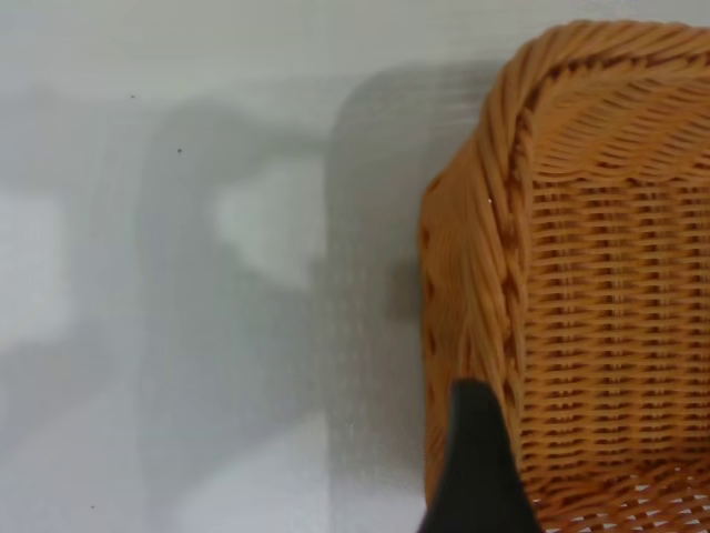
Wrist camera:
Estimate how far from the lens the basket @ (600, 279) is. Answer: Its depth is about 0.27 metres.
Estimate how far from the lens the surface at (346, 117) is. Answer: Its depth is about 0.25 metres.
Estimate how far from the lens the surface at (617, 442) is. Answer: Its depth is about 0.10 metres.
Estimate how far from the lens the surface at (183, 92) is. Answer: Its depth is about 0.23 metres.
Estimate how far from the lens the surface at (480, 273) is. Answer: Its depth is about 0.16 metres.
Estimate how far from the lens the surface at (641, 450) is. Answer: Its depth is about 0.10 metres.
